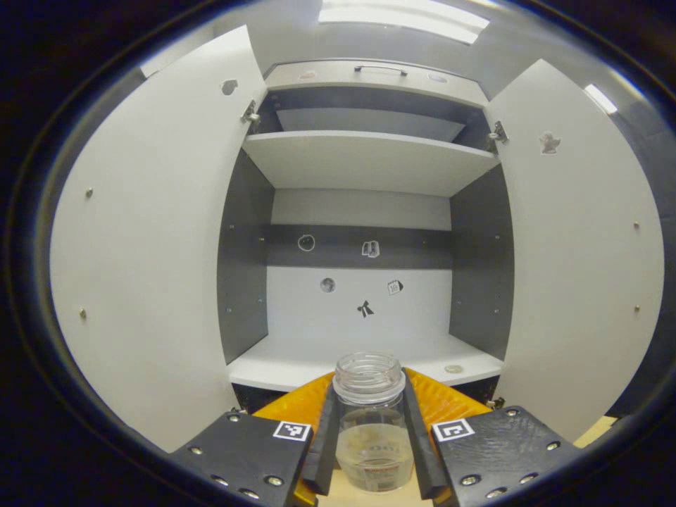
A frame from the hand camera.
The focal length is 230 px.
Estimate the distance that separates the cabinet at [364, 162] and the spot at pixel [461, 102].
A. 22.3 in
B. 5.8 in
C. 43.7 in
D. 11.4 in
D. 11.4 in
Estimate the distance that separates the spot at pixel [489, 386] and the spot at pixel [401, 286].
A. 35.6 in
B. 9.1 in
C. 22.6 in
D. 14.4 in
D. 14.4 in
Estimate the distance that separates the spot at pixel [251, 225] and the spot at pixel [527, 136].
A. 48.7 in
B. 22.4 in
B. 22.4 in
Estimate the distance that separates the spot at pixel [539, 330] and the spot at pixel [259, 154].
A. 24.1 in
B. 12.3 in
A. 24.1 in
